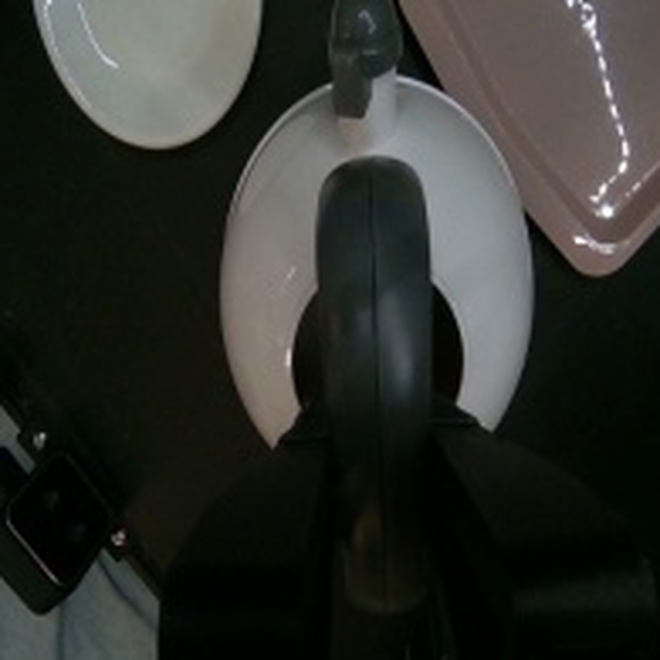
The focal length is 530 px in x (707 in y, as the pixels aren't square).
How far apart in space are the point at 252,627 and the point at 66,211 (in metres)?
0.251

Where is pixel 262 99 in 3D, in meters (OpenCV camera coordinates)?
(-0.032, -0.083, 0.259)

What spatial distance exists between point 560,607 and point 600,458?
0.250 meters

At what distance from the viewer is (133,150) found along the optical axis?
26.8cm

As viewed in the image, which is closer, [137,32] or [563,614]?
[563,614]

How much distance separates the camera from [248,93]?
25.9 centimetres

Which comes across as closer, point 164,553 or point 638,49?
point 638,49

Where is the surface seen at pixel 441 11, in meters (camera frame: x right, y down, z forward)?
(0.050, -0.108, 0.240)

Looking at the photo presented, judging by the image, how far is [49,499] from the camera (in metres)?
0.281

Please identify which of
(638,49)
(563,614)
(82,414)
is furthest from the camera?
(82,414)

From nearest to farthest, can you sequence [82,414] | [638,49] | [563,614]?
[563,614] → [638,49] → [82,414]

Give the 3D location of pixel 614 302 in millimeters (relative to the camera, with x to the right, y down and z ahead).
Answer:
(147, -10, 269)

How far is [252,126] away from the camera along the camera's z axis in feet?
0.860

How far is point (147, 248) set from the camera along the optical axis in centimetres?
27.7

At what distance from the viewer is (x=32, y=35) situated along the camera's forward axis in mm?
259

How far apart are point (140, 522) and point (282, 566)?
0.875ft

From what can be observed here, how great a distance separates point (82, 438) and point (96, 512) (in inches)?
1.28

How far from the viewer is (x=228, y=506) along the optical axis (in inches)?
3.52

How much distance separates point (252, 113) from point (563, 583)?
0.749 feet

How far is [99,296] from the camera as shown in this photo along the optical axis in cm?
28.4

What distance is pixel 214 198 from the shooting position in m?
0.270

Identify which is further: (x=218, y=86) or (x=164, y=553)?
(x=164, y=553)

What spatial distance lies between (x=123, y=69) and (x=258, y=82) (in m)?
0.064
